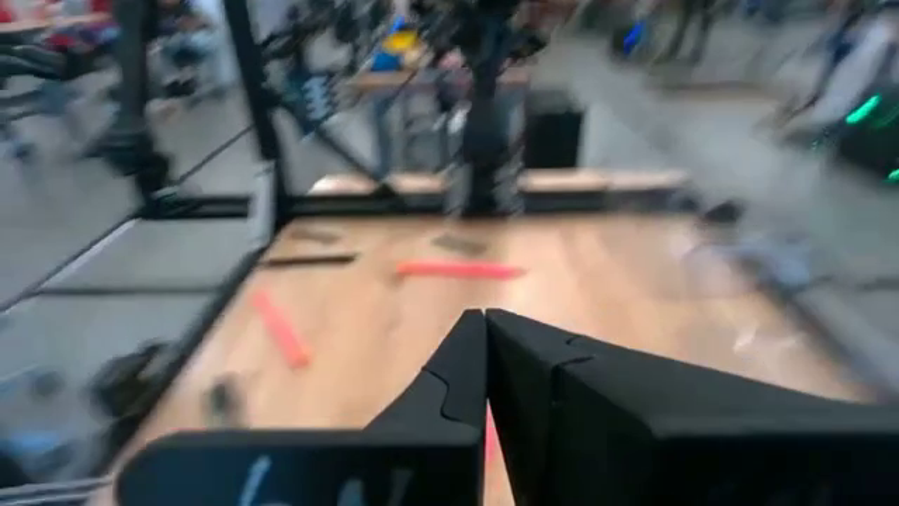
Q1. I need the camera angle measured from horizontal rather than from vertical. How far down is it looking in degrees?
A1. approx. 32°

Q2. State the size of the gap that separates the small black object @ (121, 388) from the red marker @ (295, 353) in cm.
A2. approx. 10.6 cm

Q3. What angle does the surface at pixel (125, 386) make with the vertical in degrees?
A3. approx. 6°

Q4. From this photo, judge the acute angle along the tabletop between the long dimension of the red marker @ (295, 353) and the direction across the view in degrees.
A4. approx. 53°

